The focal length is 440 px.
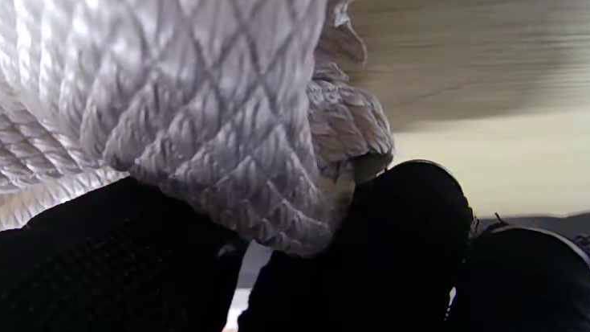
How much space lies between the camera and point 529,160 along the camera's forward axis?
0.237 m

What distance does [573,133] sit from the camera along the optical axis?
187 mm

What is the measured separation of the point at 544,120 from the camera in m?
0.164

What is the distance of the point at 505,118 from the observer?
0.158m

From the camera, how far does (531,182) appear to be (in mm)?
319
